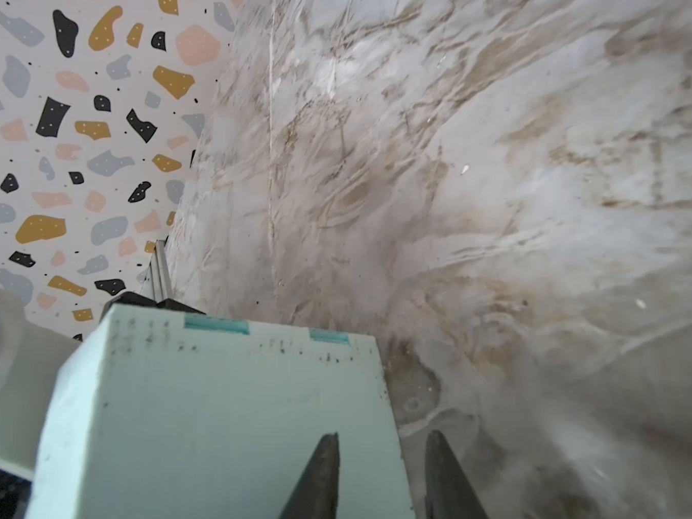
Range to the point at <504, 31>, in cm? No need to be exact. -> about 13 centimetres
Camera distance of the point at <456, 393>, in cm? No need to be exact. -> about 12 centimetres
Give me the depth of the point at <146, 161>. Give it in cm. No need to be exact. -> about 60 centimetres
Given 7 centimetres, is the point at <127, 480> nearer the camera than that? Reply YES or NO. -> NO
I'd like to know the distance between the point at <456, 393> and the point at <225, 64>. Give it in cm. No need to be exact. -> about 55 centimetres
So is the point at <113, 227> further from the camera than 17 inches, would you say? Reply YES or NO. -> YES
